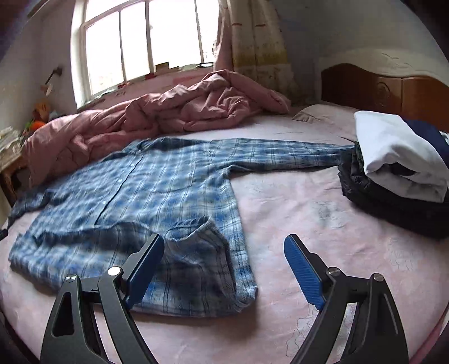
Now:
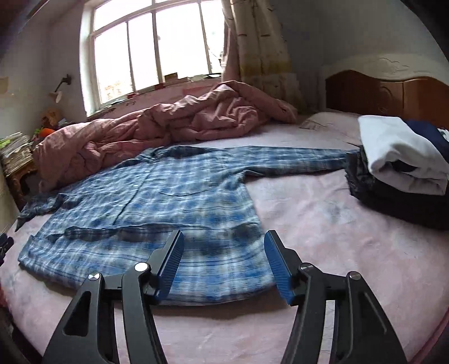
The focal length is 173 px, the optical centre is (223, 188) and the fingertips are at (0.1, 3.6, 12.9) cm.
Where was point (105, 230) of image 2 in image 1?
[87, 230]
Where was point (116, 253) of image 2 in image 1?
[96, 254]
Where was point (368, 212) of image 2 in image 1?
[361, 215]
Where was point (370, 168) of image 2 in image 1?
[365, 169]
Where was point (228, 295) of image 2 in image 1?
[202, 310]
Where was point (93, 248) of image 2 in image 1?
[75, 249]
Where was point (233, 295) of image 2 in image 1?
[206, 310]
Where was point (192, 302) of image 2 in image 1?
[166, 312]
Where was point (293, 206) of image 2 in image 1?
[280, 207]
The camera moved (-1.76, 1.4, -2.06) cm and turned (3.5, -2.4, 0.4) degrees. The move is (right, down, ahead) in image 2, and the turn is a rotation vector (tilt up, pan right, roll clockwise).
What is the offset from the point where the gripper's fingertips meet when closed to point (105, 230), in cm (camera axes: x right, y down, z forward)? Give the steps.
In image 1: (87, 230)
Lens distortion: too large to triangulate
Estimated depth ~ 24.0 cm
Right of the camera ~ -20.4 cm
Down from the camera ~ 7.3 cm
Offset = (right, down, depth) - fingertips = (-20.4, 7.3, 24.0) - (0.1, 3.6, 12.9) = (-20.5, 3.7, 11.1) cm
If I closed now, would that point be between the fingertips? no
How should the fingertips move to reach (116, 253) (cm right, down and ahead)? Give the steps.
In image 1: (96, 254)
Lens distortion: too large to triangulate
Estimated depth ~ 21.1 cm
Right of the camera ~ -16.3 cm
Down from the camera ~ 9.8 cm
Offset = (right, down, depth) - fingertips = (-16.3, 9.8, 21.1) - (0.1, 3.6, 12.9) = (-16.4, 6.2, 8.2) cm
If I closed now, would that point be between the fingertips? no
